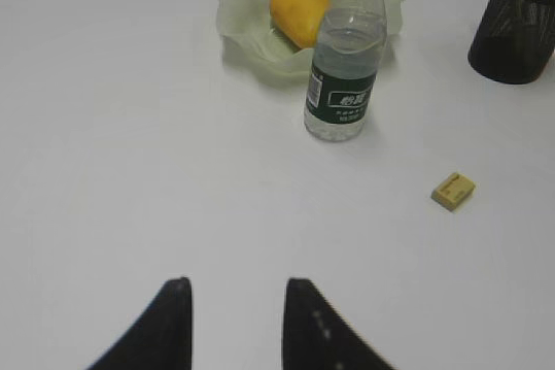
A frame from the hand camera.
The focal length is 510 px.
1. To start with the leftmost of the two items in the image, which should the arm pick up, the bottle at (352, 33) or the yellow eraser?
The bottle
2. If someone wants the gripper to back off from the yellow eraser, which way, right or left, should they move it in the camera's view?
Left
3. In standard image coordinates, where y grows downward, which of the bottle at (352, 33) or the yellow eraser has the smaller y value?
The bottle
